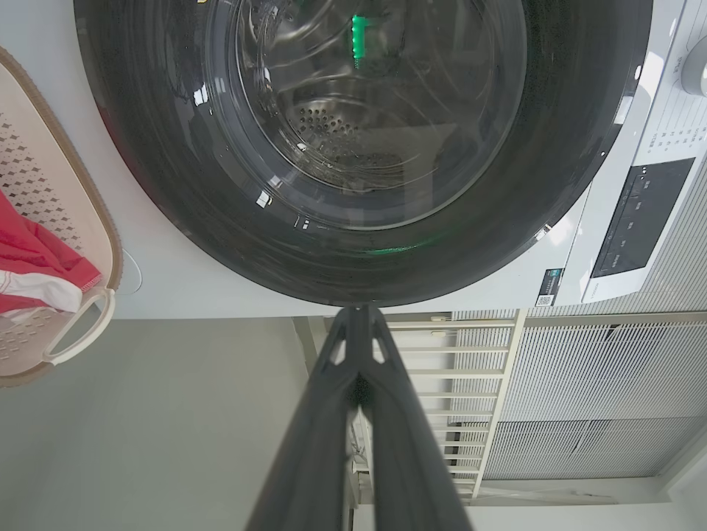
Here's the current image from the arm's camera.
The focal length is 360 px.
Which is farther from the spot the photo was taken from, pixel [199, 439] or pixel [537, 383]? -> pixel [537, 383]
Say which is nearer to the lens: pixel [127, 469] or pixel [677, 513]. -> pixel [127, 469]
please estimate depth for pixel [437, 324]
Answer in metres. Roughly is fine. Leave out the unit. -> 1.7
Distance of pixel [127, 469] relative to pixel [199, 439]? Answer in metres. Roughly is fine. Leave out the unit. -> 0.3
Camera distance of pixel [512, 357]? Answer in metres. Roughly is fine. Leave out the unit. -> 1.7
What's the camera depth reading for pixel [680, 330]? Answer in metres. Roughly is fine. Leave out the unit. -> 1.6
